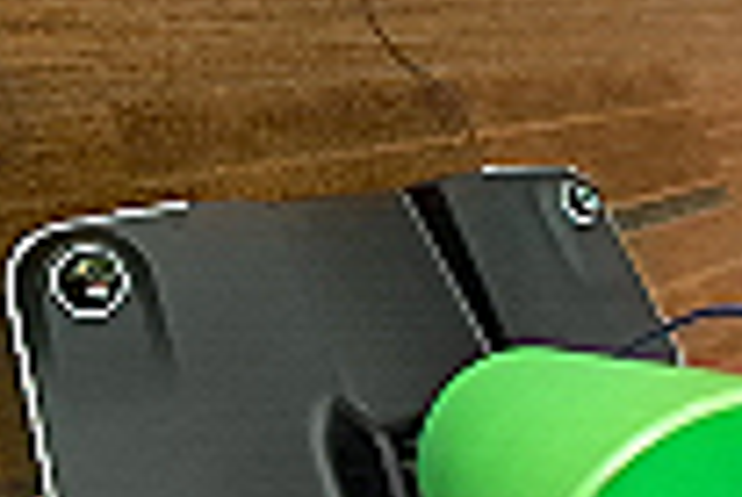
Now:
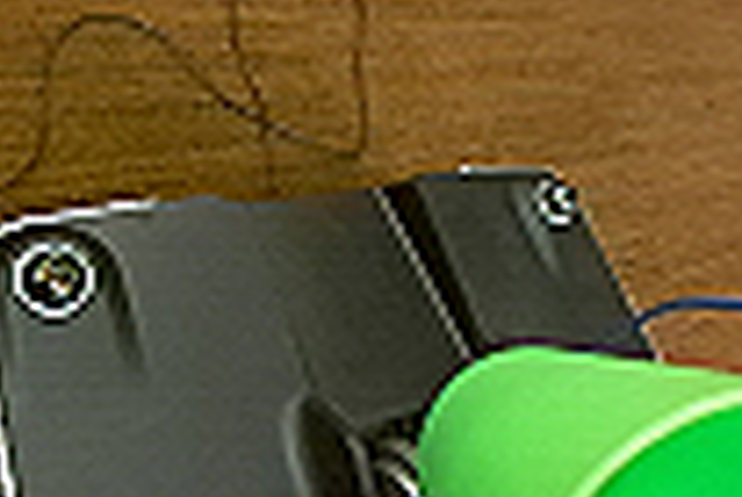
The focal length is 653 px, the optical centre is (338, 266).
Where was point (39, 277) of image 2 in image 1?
[74, 278]
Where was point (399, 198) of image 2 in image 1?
[421, 196]
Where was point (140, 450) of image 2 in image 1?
[174, 449]
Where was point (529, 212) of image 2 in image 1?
[551, 211]
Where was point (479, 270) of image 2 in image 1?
[502, 270]
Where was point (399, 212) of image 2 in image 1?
[421, 208]
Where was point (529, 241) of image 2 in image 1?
[551, 240]
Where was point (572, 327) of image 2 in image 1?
[598, 330]
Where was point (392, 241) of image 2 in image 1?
[414, 237]
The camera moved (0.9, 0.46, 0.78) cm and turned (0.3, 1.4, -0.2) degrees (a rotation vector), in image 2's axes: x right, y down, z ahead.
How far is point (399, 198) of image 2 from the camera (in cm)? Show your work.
Same point in image 1: (421, 196)
Lens distortion: small
Corrected for the turn = (421, 196) rotated by (-0.3, -1.4, 0.2) degrees = (405, 200)
Shift in x = 405 - 399 = 6 px, too small to triangulate
Depth ≈ 70.1 cm
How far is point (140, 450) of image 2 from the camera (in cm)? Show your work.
Same point in image 1: (174, 449)
Lens distortion: small
Corrected for the turn = (174, 449) rotated by (-0.3, -1.4, 0.2) degrees = (156, 453)
Shift in x = 156 - 140 = 16 px
Pixels from centre = 156 - 338 = -182 px
Depth = (focal length * move right - pixels from centre * move ahead) / shift = (653 * 0.9 - (-182) * 0.78) / 16 = (587.7 - (-141.96)) / 16 = 729.66 / 16 = 45.6 cm
